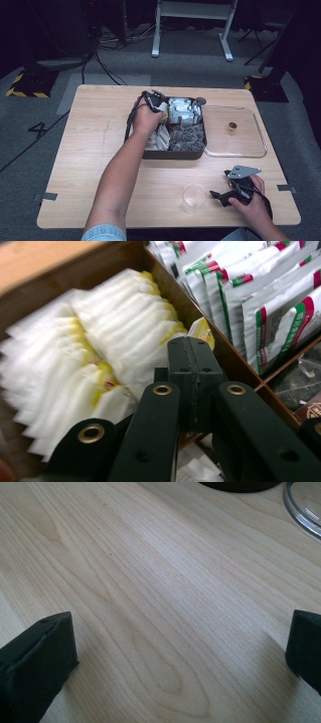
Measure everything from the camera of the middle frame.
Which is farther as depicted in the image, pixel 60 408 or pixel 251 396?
pixel 60 408

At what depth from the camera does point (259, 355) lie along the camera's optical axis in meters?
0.149

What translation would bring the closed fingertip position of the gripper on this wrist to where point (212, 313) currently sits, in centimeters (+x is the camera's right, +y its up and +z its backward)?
(2.0, 3.4, -3.4)

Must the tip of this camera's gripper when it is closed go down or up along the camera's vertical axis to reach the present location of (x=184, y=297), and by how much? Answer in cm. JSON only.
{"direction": "up", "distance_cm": 4.4}

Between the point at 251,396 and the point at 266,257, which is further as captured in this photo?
the point at 266,257

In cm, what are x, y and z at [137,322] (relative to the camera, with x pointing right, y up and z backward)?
(-1.5, 2.6, -14.5)

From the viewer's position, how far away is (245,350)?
0.489 ft

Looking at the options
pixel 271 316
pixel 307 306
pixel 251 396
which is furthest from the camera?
pixel 271 316

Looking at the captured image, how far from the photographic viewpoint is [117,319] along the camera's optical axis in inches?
5.72

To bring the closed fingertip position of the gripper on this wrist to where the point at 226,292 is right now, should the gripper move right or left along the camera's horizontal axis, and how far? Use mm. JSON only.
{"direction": "right", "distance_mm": 23}

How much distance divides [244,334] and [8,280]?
22.0 centimetres

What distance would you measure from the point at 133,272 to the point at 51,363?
8.5 cm

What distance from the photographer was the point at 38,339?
141mm

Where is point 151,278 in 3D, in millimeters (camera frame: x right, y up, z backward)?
(-6, 62, -164)

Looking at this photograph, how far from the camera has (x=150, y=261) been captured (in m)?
0.156

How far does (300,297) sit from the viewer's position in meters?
0.136

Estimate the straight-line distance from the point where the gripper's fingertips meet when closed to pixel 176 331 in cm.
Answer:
4.7

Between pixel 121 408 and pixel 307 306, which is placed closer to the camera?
pixel 307 306

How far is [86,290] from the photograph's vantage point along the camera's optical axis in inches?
6.25

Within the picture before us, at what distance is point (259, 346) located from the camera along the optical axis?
14.6 centimetres

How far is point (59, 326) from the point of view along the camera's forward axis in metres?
0.146

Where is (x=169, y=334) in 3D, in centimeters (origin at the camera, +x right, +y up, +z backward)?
(0.7, 1.9, -14.9)

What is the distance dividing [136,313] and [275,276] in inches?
3.57

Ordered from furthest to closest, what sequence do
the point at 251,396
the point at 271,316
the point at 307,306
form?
the point at 271,316 > the point at 307,306 > the point at 251,396

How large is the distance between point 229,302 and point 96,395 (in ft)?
0.324

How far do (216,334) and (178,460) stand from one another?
0.253 ft

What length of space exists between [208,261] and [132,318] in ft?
0.208
